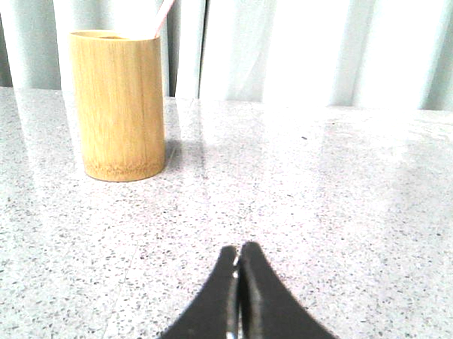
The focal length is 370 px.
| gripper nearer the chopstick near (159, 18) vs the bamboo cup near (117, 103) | the bamboo cup |
